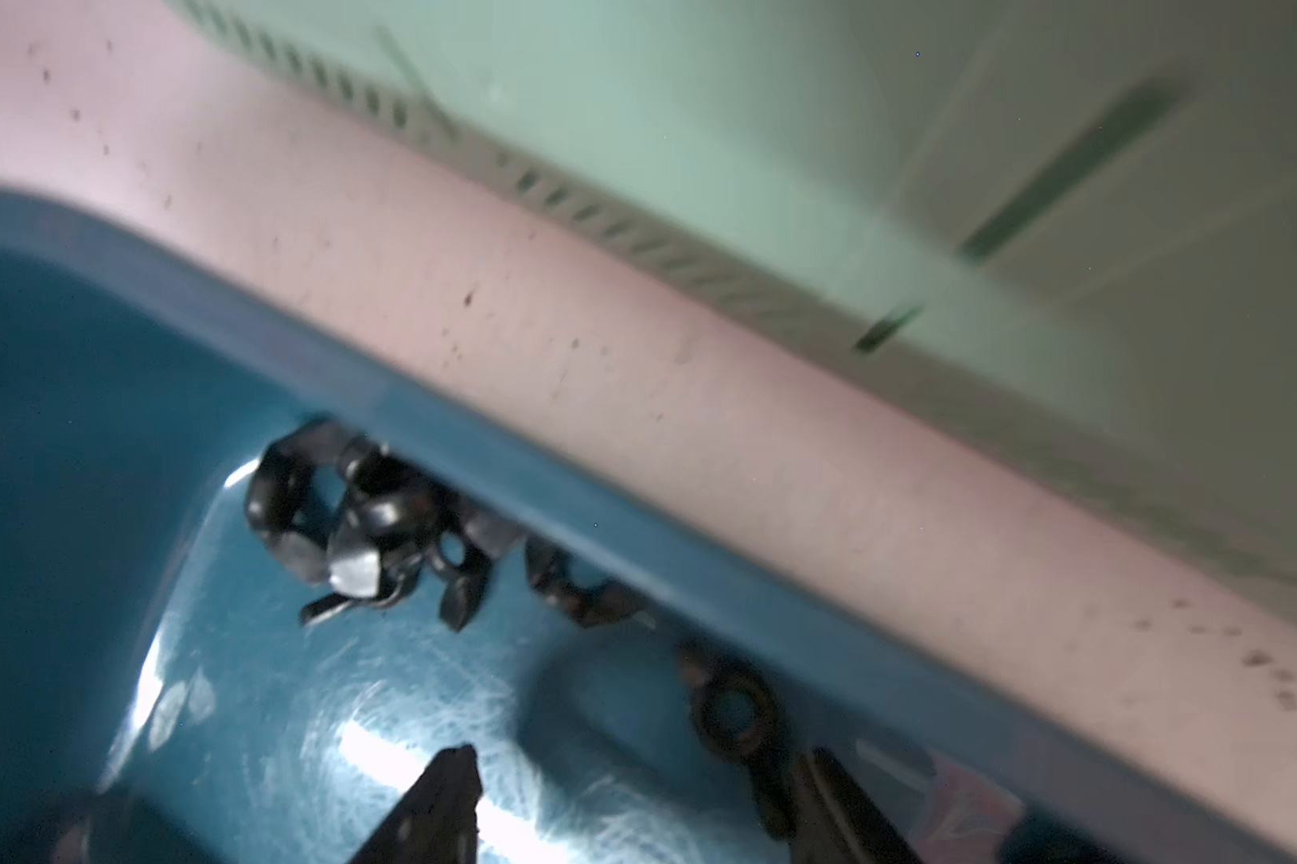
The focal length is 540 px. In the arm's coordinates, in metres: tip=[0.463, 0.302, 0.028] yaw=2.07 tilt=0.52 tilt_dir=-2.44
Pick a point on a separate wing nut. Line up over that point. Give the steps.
Separate wing nut: at (734, 720)
Spot straight below the gripper: (654, 752)
Offset right in the image ≈ 0.016 m
Offset up in the image ≈ 0.007 m
Image right, in the arm's axes = (cos(yaw), sin(yaw)) = (cos(2.07), sin(2.07)) = (-0.479, 0.878)
Image up, in the arm's axes = (-sin(yaw), cos(yaw)) = (-0.878, -0.479)
Move = offset right × image right + offset up × image up = 0.016 × (-0.479, 0.878) + 0.007 × (-0.878, -0.479) = (-0.014, 0.011) m
New position = tip + move = (0.463, 0.302) + (-0.014, 0.011) = (0.449, 0.313) m
Length of the move = √((-0.014)² + 0.011²) = 0.018 m
Lined up to begin with (within 0.02 m)? 0.018 < 0.02, so yes
